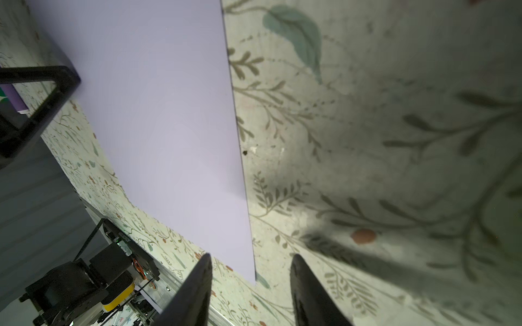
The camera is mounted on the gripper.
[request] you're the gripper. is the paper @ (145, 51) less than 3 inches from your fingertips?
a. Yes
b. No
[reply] b
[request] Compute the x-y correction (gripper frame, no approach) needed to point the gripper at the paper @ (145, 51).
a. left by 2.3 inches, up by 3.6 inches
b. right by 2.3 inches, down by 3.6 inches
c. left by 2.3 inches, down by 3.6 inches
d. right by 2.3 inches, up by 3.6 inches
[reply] a
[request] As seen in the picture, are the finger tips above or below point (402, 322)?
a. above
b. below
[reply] a
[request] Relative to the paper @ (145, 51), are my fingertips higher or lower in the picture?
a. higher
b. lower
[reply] b
